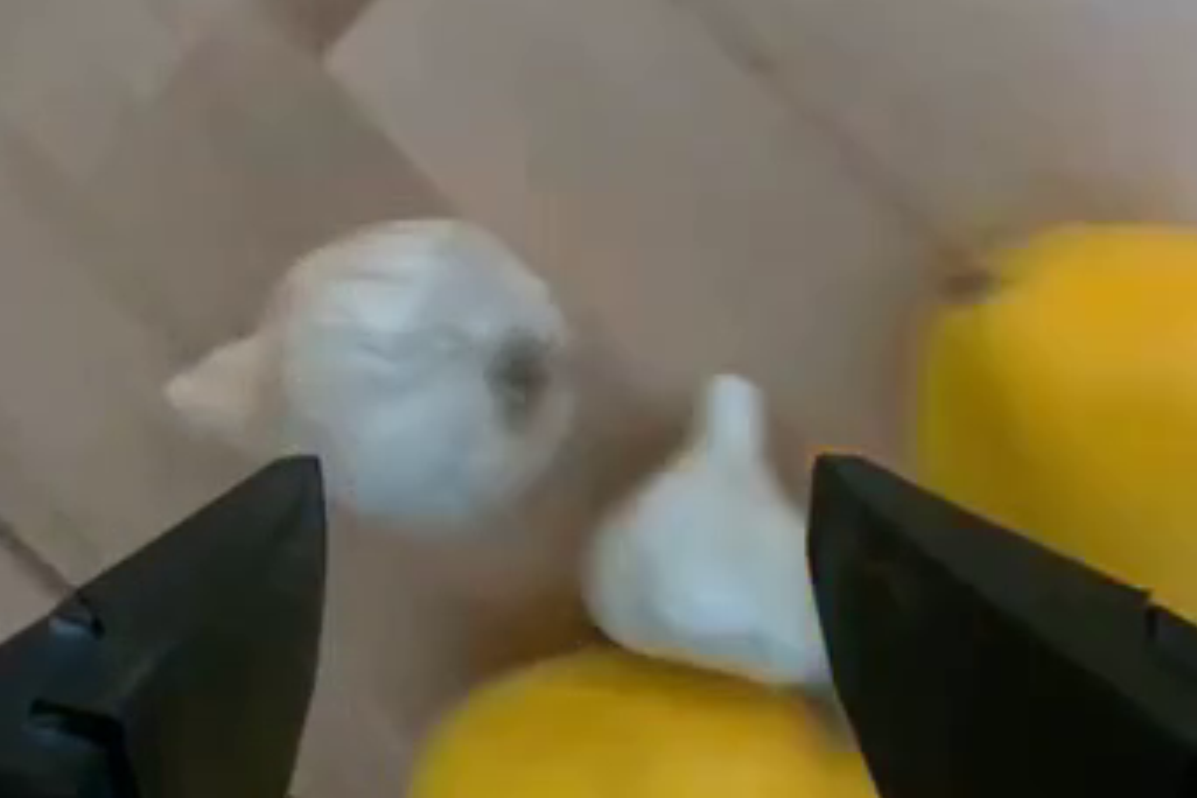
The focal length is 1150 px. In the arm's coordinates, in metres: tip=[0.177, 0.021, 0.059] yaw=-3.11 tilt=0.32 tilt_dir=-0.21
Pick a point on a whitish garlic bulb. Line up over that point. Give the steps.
Whitish garlic bulb: pixel (393, 376)
Going straight down, the gripper lands at: (668, 334)
Error right in the picture ~ -0.028 m
Error up in the picture ~ 0.002 m
Picture right, in the arm's axes = (cos(yaw), sin(yaw)) = (cos(-3.11), sin(-3.11)) = (-1.000, -0.032)
Picture up, in the arm's axes = (-sin(yaw), cos(yaw)) = (0.032, -1.000)
Move = error right * picture right + error up * picture up = -0.028 * (-1.000, -0.032) + 0.002 * (0.032, -1.000) = (0.028, -0.001) m
Goal = tip + move = (0.177, 0.021) + (0.028, -0.001) = (0.205, 0.020) m
Length of the move = sqrt(0.028**2 + (-0.001)**2) = 0.028 m
Lined up before the move (within 0.02 m)? 0.028 >= 0.02, so no
